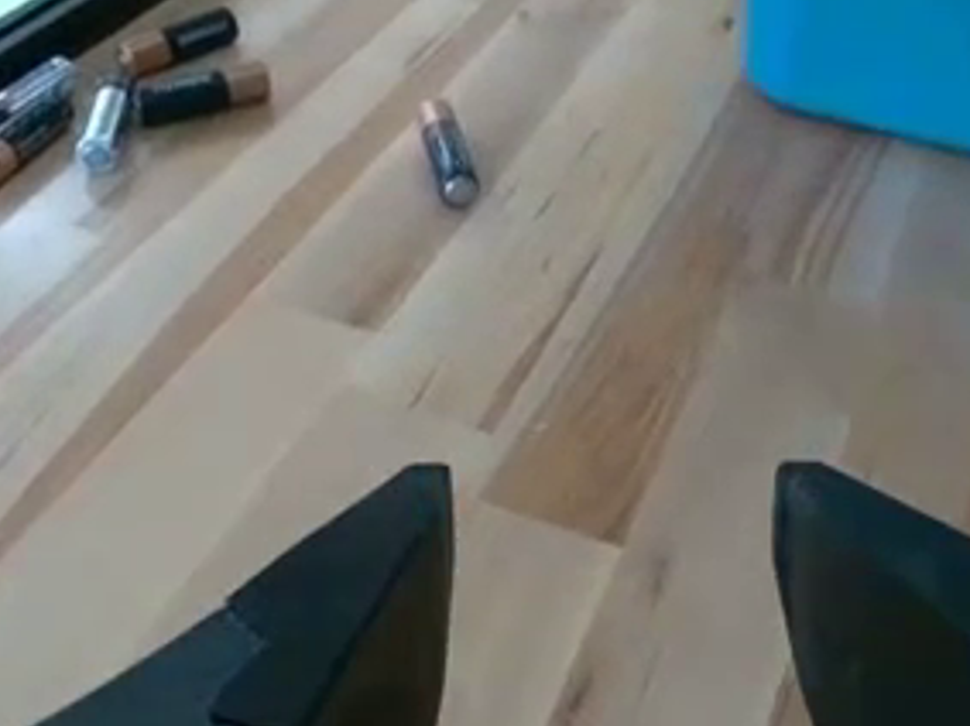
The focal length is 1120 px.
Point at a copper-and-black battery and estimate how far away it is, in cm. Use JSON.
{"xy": [203, 94], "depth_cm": 40.5}
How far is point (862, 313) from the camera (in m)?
0.340
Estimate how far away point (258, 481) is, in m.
0.283
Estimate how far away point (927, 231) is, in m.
0.374
